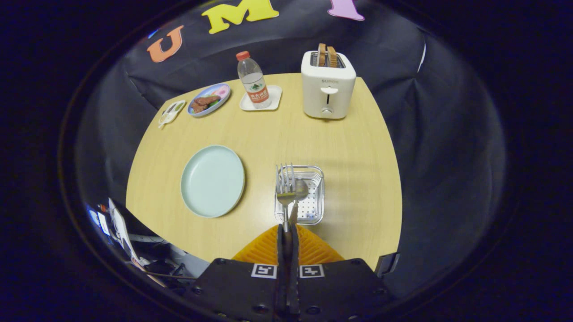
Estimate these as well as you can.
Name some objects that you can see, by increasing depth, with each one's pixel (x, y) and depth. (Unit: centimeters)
1. white toaster: [327, 91], 26.6 cm
2. plastic water bottle: [250, 73], 28.3 cm
3. metal wire basket: [311, 208], 29.9 cm
4. light green plate: [212, 182], 34.3 cm
5. small white dish: [275, 91], 46.5 cm
6. oval plate: [225, 88], 49.2 cm

